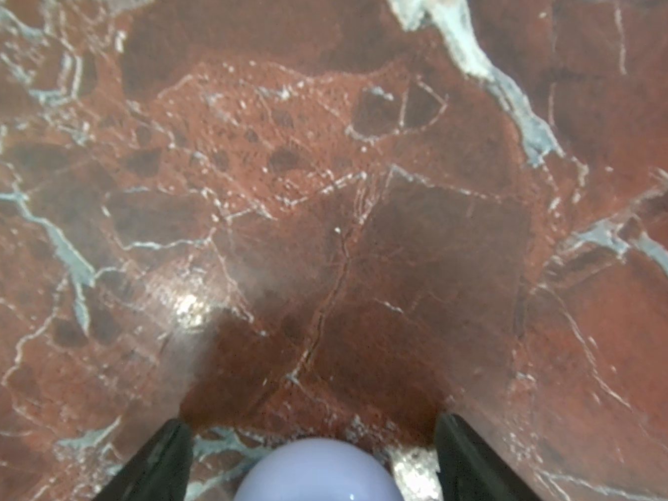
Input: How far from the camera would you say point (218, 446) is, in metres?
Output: Looks like 0.097 m.
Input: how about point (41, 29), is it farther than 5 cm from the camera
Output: yes
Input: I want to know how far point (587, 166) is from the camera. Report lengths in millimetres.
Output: Maybe 94 mm.
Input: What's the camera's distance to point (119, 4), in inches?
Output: The depth is 3.2 in.
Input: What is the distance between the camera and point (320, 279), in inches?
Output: I'd estimate 3.7 in.
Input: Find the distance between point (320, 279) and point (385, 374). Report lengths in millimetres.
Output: Around 32 mm, point to point.
